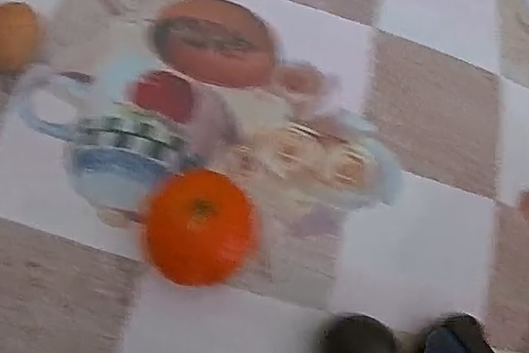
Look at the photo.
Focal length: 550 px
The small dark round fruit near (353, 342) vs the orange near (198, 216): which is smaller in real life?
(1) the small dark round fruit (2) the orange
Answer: 1
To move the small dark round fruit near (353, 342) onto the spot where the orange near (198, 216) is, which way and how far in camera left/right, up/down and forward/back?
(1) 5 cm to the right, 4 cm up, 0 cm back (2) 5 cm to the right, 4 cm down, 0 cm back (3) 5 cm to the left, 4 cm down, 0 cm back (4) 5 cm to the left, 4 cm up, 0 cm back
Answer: 4
